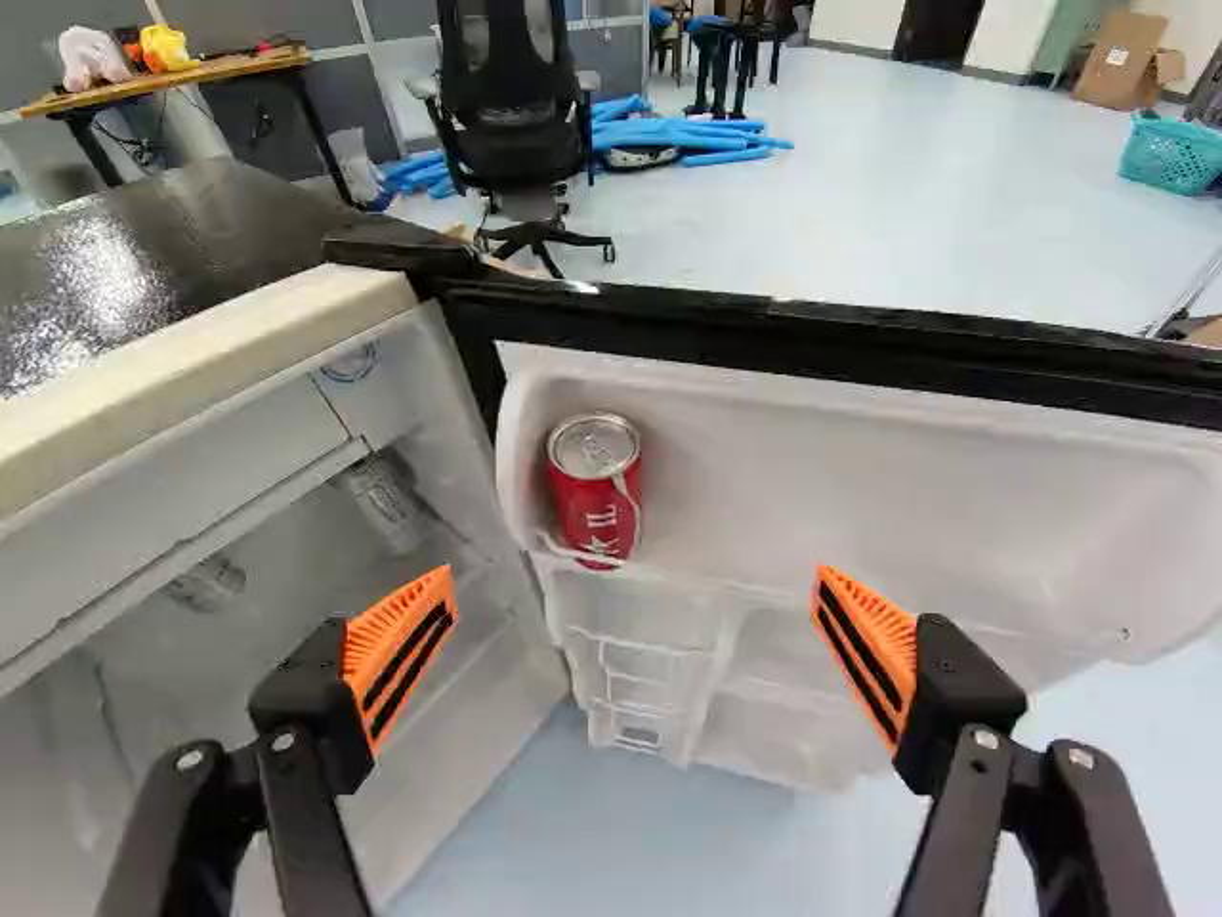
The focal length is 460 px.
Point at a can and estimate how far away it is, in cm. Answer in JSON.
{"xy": [592, 484], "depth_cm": 25.3}
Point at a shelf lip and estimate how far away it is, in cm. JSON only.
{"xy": [659, 572], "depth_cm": 31.0}
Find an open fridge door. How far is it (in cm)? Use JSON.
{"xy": [858, 341], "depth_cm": 21.9}
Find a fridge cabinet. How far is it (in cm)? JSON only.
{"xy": [174, 386], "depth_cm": 19.9}
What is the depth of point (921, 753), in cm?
11.4
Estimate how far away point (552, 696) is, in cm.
81.4
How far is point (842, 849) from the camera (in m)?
0.687
